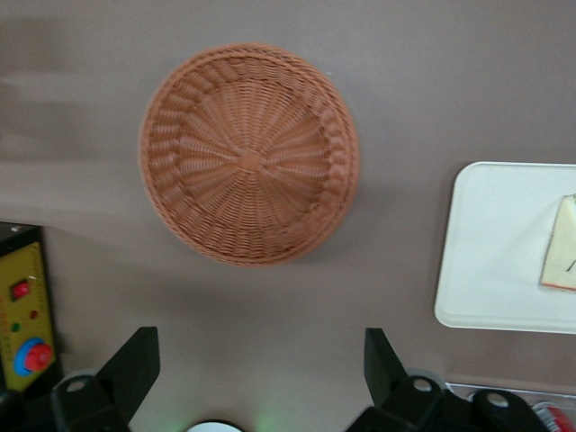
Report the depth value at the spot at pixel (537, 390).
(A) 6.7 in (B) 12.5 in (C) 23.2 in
C

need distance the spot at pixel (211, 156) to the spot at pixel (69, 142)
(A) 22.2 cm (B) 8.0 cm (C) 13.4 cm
A

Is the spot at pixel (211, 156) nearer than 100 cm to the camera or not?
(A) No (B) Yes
B

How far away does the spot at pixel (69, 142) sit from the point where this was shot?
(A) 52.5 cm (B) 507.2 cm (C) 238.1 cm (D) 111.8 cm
A

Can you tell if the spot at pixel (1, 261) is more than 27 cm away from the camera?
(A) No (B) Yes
B

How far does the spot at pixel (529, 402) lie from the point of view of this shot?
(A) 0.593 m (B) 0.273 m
A

